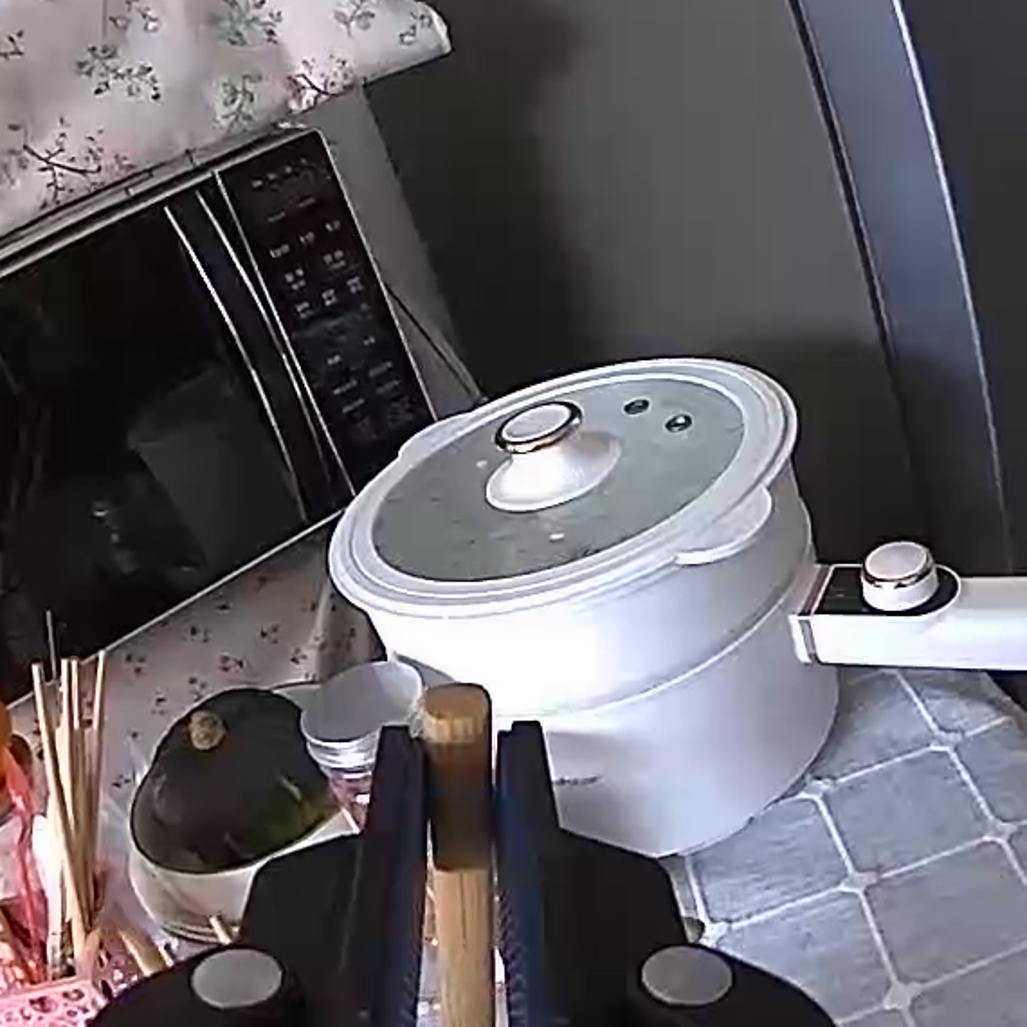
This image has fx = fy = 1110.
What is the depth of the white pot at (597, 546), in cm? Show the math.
True size ≈ 19.1 cm
Edge pixels: (388, 647), (805, 584)
Size in pixels = sqrt((805 - 388)^2 + (647 - 584)^2) = 422 px
Distance from the camera = focal length * true size / size in pixels = 1110 * 19.1 / 422 = 50.2 cm
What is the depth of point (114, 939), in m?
0.48
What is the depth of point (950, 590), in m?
0.46
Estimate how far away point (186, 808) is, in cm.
54.9
